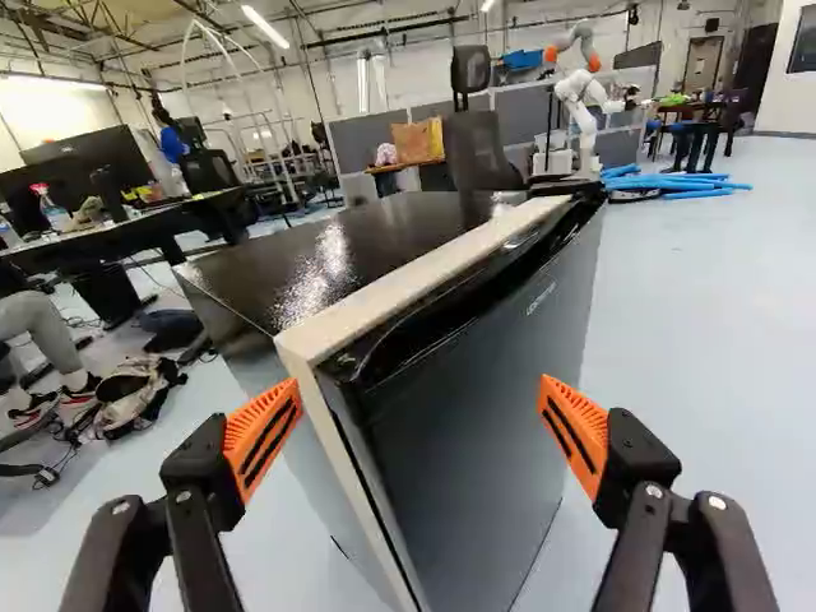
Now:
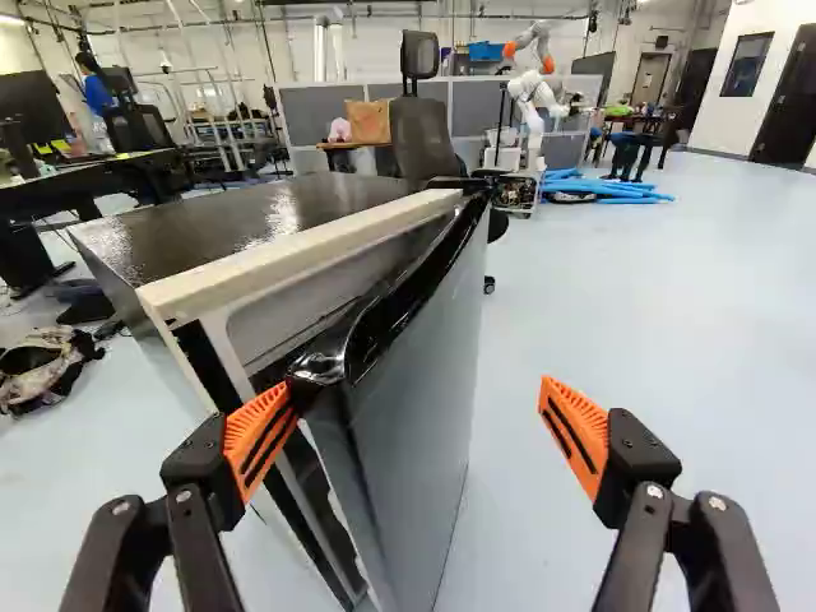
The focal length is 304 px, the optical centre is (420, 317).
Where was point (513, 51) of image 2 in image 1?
[554, 55]
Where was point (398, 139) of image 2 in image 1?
[452, 155]
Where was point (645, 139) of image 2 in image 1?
[707, 127]
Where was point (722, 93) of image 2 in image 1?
[788, 70]
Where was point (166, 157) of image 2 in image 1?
[234, 195]
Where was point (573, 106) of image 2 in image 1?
[628, 100]
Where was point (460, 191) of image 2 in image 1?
[570, 197]
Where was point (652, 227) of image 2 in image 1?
[732, 220]
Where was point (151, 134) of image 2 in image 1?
[219, 175]
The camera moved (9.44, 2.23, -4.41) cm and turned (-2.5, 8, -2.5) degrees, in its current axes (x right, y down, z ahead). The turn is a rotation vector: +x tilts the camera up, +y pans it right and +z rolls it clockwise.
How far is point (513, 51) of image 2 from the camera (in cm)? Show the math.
In image 1: (554, 55)
Lens distortion: small
Corrected for the turn = (554, 55) rotated by (2.5, -8, 2.5) degrees = (521, 51)
Parallax in x = 521 - 513 = 8 px, too small to triangulate
Depth by eye ≈ 325.8 cm
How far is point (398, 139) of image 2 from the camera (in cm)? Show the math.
In image 1: (452, 155)
Lens distortion: small
Corrected for the turn = (452, 155) rotated by (2.5, -8, 2.5) degrees = (417, 139)
Parallax in x = 417 - 398 = 19 px
Pixels from centre = 417 - 420 = -3 px
Depth = (focal length · move right - pixels from centre · move ahead) / parallax = (304 · 9.44 - (-3) · (-4.41)) / 19 = (2869.76 - 13.23) / 19 = 2856.53 / 19 = 150.3 cm
